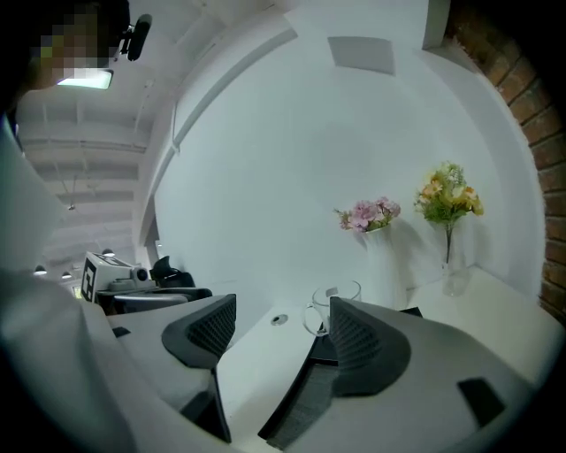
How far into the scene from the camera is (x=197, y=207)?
77.6 cm

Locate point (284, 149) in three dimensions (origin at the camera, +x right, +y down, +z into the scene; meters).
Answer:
(0.003, -0.303, 0.463)

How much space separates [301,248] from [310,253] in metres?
0.040

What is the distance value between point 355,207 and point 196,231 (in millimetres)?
919

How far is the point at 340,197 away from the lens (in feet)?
1.293

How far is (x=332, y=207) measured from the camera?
1.344 feet

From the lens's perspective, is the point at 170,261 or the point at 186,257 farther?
the point at 170,261

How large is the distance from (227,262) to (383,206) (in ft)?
2.338

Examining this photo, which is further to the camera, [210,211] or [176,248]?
[176,248]

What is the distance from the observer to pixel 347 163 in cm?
37.0

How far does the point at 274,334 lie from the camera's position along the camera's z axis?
38.2 cm

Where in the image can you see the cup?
[324, 299]

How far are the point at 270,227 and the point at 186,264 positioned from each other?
93.7cm

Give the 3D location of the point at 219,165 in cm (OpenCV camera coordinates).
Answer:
(-34.4, -34.4, 63.9)

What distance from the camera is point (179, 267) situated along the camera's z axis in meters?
1.071

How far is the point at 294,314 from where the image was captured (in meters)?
0.464

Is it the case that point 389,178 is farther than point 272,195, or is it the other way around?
point 272,195

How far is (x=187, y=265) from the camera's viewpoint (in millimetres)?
951
